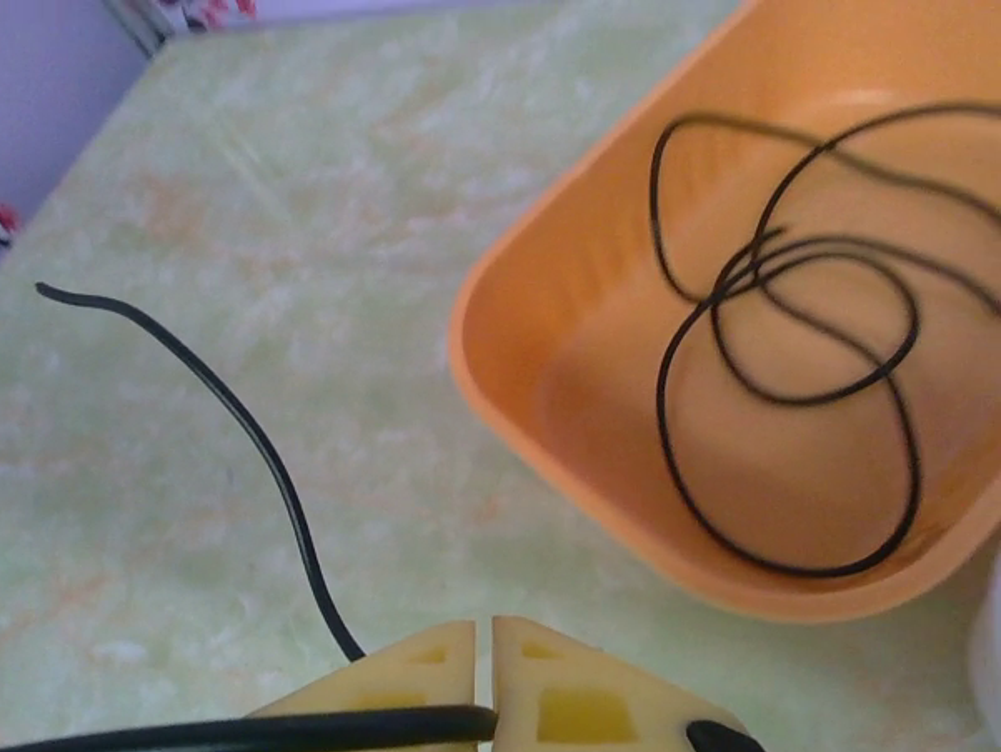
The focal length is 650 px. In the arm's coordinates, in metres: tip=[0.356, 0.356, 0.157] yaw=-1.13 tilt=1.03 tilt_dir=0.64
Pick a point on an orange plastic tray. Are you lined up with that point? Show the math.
Orange plastic tray: pixel (565, 315)
Spot straight below the gripper: (627, 734)
Offset right in the picture ~ -0.001 m
Offset up in the picture ~ 0.151 m
Picture right, in the arm's axes = (cos(yaw), sin(yaw)) = (cos(-1.13), sin(-1.13)) = (0.427, -0.904)
Picture up, in the arm's axes = (-sin(yaw), cos(yaw)) = (0.904, 0.427)
Move = offset right * picture right + offset up * picture up = -0.001 * (0.427, -0.904) + 0.151 * (0.904, 0.427) = (0.136, 0.065) m
New position = tip + move = (0.356, 0.356) + (0.136, 0.065) = (0.492, 0.421) m
Length of the move = sqrt(0.136**2 + 0.065**2) = 0.151 m
Lined up (within 0.02 m)? 0.151 >= 0.02, so no
